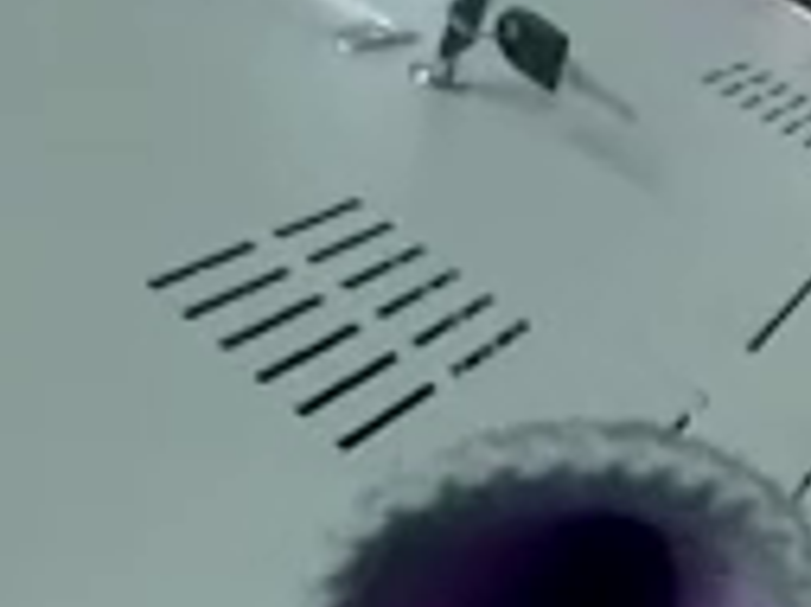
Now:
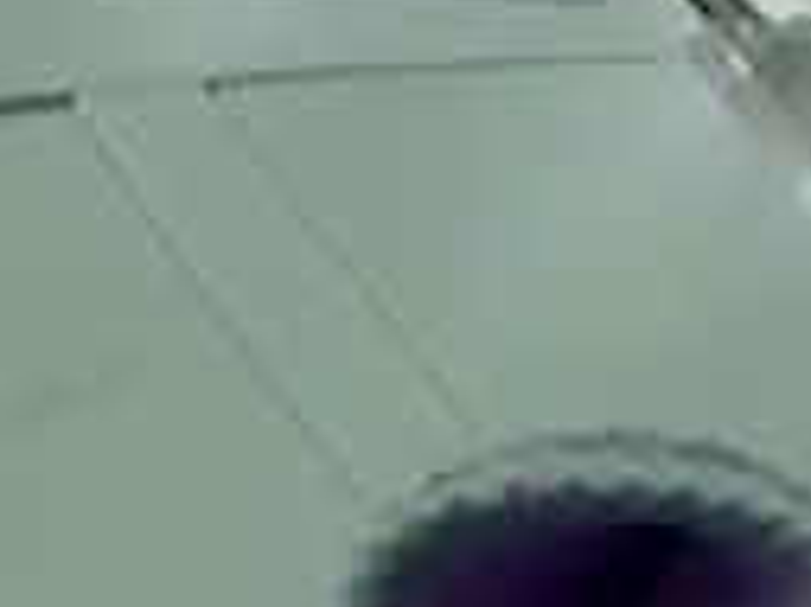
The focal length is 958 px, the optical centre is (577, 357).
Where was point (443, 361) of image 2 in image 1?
out of view
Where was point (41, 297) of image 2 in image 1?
out of view
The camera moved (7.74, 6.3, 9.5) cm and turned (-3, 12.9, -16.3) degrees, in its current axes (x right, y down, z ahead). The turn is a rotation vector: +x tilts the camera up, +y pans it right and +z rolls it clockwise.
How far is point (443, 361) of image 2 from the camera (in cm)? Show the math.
In image 1: out of view, so can't triangulate
Depth by eye ≈ 17.0 cm
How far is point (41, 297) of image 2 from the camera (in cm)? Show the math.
In image 1: out of view, so can't triangulate
Depth by eye ≈ 11.5 cm
